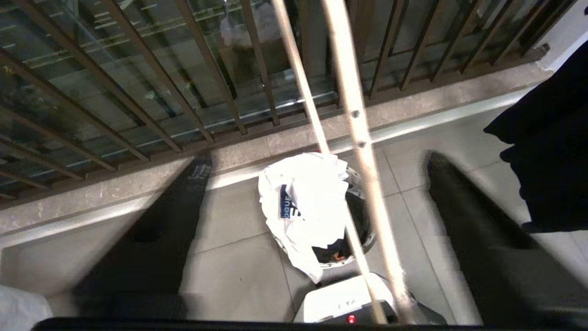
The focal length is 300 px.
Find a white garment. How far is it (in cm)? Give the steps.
Pixel: (307, 176)
Opposite edges: (303, 153), (303, 271)
Apparent size = 271 − 153 = 118 px
Real size ≈ 39.2 cm
Depth = focal length × real size ÷ apparent size = 300 × 39.2 ÷ 118 = 99.7 cm
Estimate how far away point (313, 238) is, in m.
0.996
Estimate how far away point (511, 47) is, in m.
1.198
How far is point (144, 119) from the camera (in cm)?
92.1
